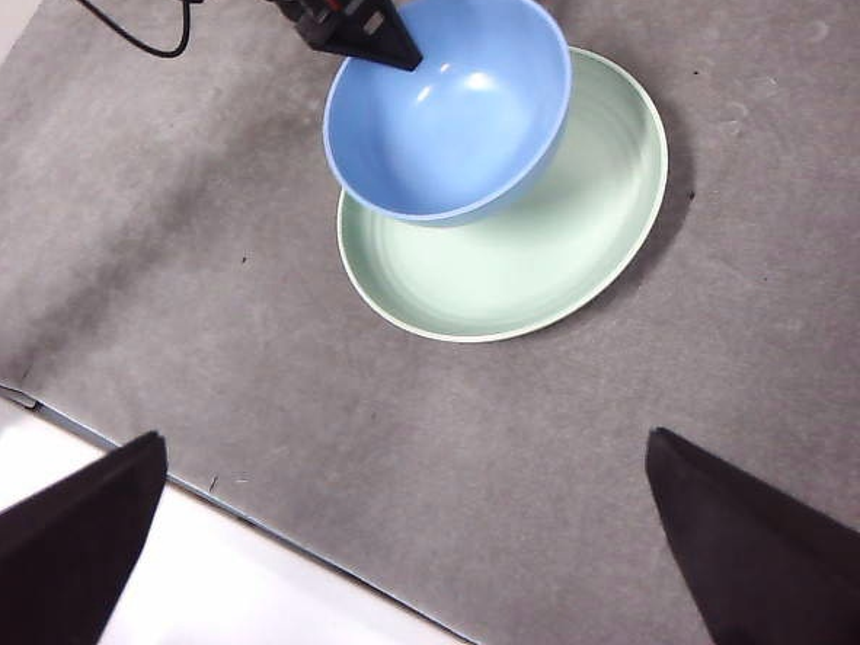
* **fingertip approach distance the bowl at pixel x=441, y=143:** 30.4 cm
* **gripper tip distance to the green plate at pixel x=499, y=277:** 26.5 cm
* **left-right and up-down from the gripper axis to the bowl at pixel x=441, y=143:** Right: 2.2 cm / up: 1.3 cm
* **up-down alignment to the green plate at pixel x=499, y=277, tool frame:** Down: 5.6 cm
